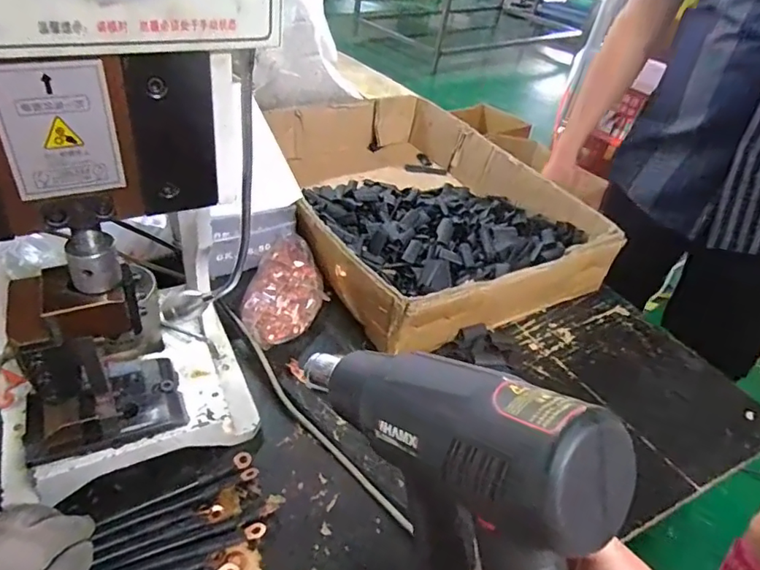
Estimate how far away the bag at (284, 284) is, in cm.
67.1
